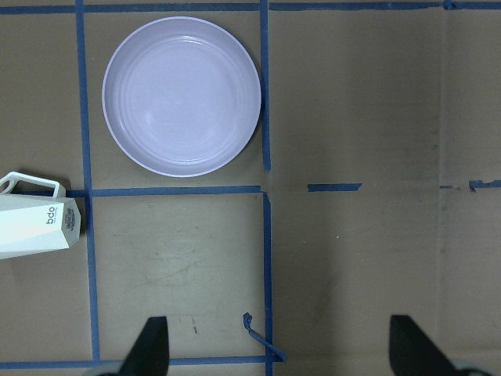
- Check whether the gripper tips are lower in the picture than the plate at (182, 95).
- Yes.
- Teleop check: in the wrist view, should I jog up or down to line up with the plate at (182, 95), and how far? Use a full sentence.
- In the tool frame, the up-or-down offset from the tool line to the plate is 0.146 m up.
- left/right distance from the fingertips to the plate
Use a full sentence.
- The lateral offset of the plate from the gripper fingertips is 0.106 m left.
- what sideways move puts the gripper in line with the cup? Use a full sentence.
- The sideways correction needed to align the end effector with the cup is 0.267 m left.
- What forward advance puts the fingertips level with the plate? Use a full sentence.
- The remaining forward travel before the fingers are even with the plate is 0.334 m.
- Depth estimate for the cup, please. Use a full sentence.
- The depth at the cup is 0.423 m.
